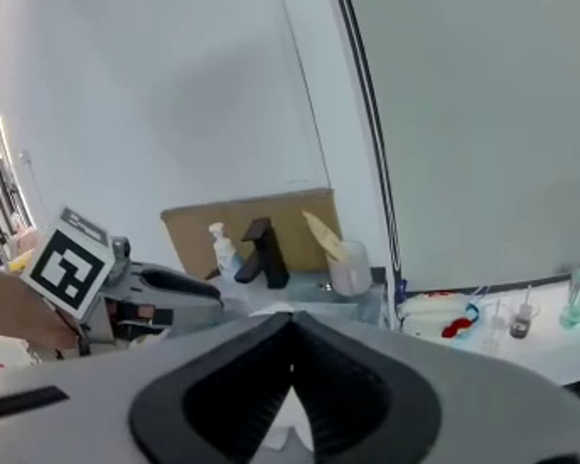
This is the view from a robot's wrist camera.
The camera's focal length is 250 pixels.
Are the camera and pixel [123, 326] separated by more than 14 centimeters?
Yes.
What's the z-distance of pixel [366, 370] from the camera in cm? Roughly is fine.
7
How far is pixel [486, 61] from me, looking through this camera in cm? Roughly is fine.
47
